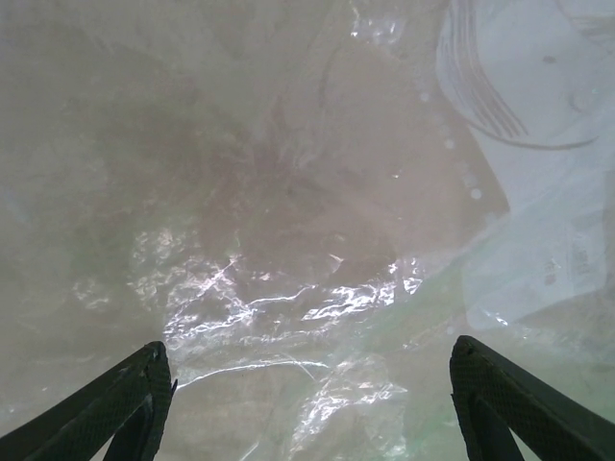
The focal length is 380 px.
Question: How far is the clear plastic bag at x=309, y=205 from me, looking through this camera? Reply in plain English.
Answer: Around 12.4cm.

